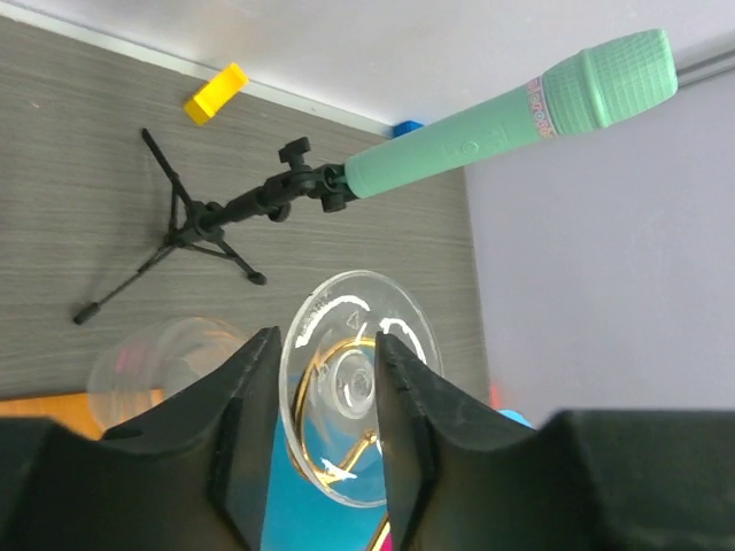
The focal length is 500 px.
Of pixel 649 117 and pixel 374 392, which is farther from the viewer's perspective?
pixel 649 117

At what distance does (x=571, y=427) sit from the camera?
0.120ft

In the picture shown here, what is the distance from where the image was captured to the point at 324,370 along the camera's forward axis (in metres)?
0.144

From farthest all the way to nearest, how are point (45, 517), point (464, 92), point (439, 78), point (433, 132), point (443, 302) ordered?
point (443, 302)
point (464, 92)
point (439, 78)
point (433, 132)
point (45, 517)

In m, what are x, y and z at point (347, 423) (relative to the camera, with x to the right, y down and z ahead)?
(-0.006, 0.044, 0.149)

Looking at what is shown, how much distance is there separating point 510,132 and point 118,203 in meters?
0.337

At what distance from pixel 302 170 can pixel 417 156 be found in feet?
0.252

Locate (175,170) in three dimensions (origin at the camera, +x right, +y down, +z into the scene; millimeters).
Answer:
(-191, -104, 480)

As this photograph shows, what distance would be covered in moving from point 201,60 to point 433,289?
1.498ft

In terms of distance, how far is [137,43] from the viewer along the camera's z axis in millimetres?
470

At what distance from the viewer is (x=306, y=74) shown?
594mm

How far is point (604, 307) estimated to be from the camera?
2.558 ft

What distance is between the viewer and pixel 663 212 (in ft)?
2.384

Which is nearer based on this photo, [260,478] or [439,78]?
[260,478]

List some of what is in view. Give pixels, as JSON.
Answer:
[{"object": "clear wine glass", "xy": [354, 383]}]

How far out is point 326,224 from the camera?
626mm

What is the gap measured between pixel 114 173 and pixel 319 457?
39.3 cm

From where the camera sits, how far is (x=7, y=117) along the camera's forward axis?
0.376 meters
